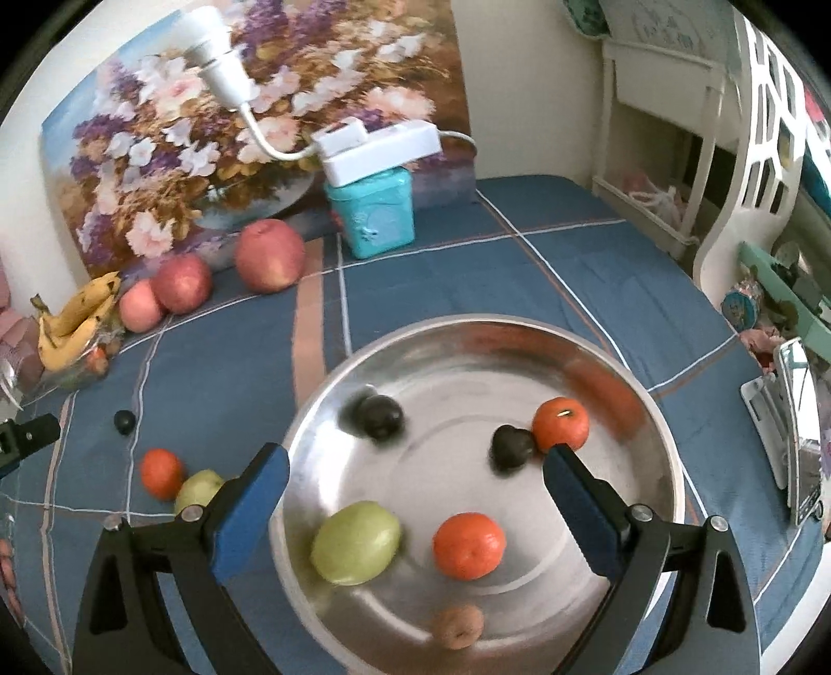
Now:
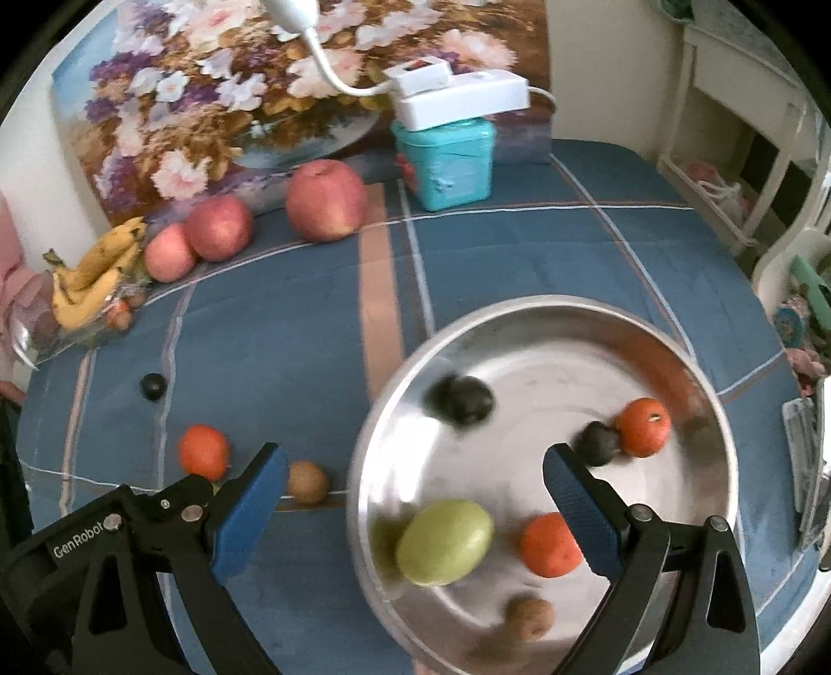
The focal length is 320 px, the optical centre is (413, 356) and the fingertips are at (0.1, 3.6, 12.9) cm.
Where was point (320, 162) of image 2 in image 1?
[263, 222]
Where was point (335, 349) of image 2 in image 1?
[272, 383]
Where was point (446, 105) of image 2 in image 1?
[363, 160]
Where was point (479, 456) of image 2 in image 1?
[394, 467]
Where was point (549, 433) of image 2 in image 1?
[463, 440]
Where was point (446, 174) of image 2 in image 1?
[370, 223]
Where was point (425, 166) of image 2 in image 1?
[350, 218]
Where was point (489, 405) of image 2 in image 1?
[398, 419]
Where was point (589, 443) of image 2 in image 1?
[500, 446]
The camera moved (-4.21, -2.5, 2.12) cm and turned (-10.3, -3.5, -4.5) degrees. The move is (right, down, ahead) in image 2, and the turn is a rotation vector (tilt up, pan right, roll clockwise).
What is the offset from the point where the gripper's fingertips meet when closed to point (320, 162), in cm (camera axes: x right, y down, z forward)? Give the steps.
Match in image 1: (263, 222)
Lens distortion: too large to triangulate
Depth by eye ≈ 24.0 cm
Right of the camera ≈ -8.4 cm
Down from the camera ≈ -17.5 cm
From the fingertips = (right, down, depth) − fingertips = (-8.4, -17.5, 24.0) − (0.1, 3.6, 12.9) = (-8.5, -21.1, 11.1) cm
If I closed now, would that point be between the fingertips? no
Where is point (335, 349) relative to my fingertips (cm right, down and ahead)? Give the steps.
Match in image 1: (272, 383)
Lens distortion: too large to triangulate
Depth by eye ≈ 21.6 cm
Right of the camera = (x − centre x) × depth / focal length = (335 − 413) × 21.6 / 320 = -5.3 cm
Down from the camera = (y − centre y) × depth / focal length = (349 − 356) × 21.6 / 320 = -0.5 cm
From the fingertips = (right, down, depth) − fingertips = (-5.3, -0.5, 21.6) − (0.1, 3.6, 12.9) = (-5.4, -4.1, 8.7) cm
If I closed now, would that point be between the fingertips? no
